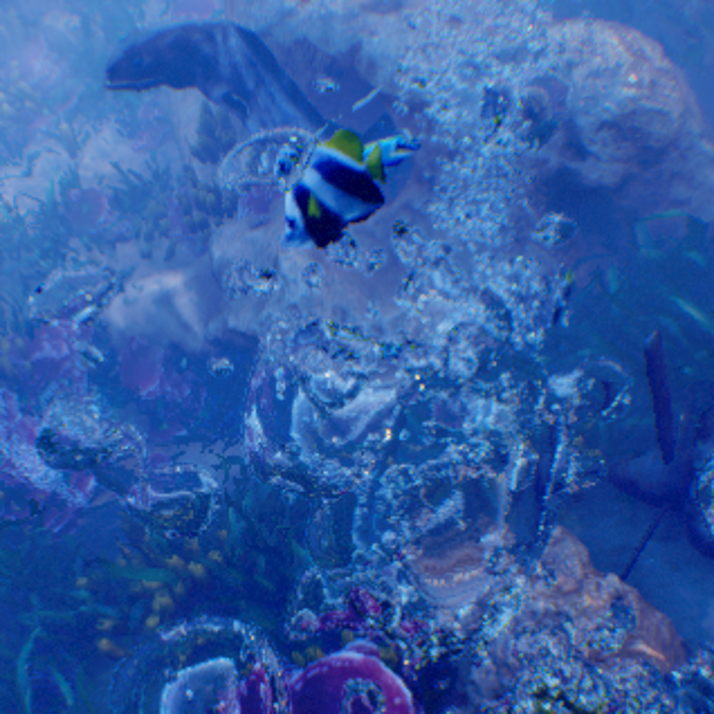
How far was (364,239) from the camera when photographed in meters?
8.85

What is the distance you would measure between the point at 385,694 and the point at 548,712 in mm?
1052

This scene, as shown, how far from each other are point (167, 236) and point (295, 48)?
326 centimetres

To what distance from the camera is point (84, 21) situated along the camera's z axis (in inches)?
474

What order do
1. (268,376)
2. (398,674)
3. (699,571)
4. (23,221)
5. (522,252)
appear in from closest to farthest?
(398,674) → (699,571) → (522,252) → (268,376) → (23,221)

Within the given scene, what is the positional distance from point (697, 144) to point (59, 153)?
30.1ft

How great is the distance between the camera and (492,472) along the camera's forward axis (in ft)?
23.2

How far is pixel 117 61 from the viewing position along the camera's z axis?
7.70 m

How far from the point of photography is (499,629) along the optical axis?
4996 millimetres

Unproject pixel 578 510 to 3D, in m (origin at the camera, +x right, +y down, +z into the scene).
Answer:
(2.00, 1.47, 6.80)

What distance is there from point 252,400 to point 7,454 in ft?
10.6

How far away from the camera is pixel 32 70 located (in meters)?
11.8

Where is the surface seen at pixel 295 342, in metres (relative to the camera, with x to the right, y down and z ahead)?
(-0.72, -0.11, 8.08)

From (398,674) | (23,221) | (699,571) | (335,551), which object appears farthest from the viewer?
(23,221)

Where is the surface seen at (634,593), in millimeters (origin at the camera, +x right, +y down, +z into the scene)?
(2044, 1803, 5459)

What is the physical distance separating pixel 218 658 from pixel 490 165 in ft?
18.0

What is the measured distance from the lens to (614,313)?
7.62 meters

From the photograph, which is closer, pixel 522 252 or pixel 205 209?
pixel 522 252

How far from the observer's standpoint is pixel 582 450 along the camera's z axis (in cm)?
711

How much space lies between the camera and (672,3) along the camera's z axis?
9559 millimetres

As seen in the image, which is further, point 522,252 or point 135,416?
point 135,416

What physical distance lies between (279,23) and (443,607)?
7.05 metres

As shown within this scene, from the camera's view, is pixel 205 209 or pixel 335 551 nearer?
pixel 335 551
